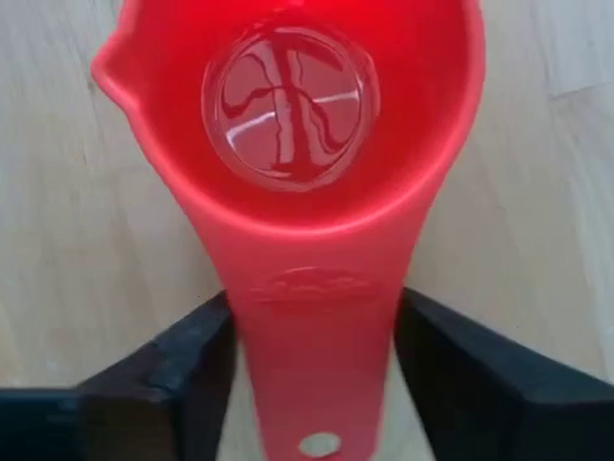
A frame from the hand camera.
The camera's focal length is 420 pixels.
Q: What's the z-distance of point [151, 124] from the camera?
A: around 8.0 centimeters
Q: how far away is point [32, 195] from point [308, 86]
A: around 9.0 centimeters
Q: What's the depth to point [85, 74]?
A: around 12.0 centimeters
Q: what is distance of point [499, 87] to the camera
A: around 13.6 centimeters
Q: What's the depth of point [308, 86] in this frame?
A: around 11.4 centimeters
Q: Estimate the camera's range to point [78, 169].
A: around 12.2 centimeters
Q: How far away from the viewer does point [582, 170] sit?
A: around 14.0 centimeters
